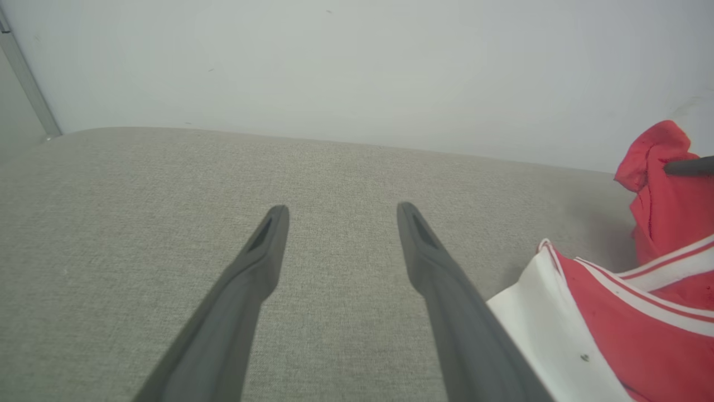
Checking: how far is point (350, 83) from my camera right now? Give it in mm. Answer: Point (350, 83) sits about 521 mm away.
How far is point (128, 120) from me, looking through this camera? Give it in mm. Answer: Around 541 mm.
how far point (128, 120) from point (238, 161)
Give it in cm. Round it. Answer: Around 40 cm, point to point.
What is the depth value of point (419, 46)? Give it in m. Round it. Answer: Its depth is about 0.49 m.
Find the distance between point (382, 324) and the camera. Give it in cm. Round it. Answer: Looks like 19 cm.
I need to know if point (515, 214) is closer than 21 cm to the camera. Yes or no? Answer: No.
